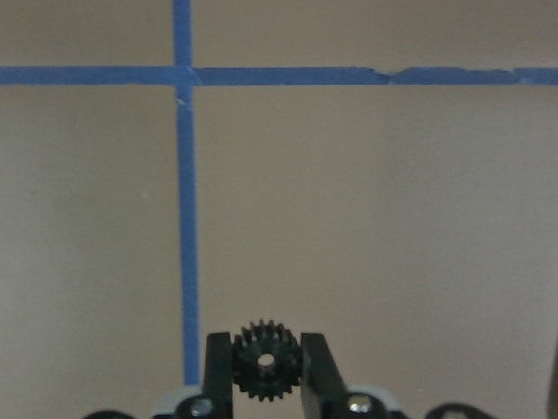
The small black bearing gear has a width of 19 mm.
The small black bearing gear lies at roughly 144 mm from the camera.
